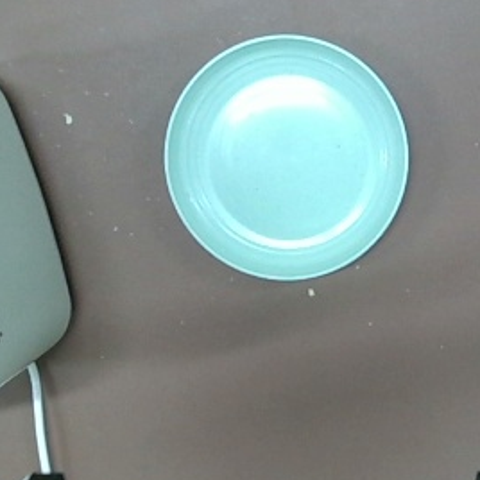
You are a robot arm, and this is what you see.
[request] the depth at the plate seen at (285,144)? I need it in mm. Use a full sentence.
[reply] The distance from the camera to the plate seen at (285,144) is 580 millimetres.
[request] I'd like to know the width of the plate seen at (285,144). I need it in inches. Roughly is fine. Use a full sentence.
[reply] The width of the plate seen at (285,144) is 8 inches.
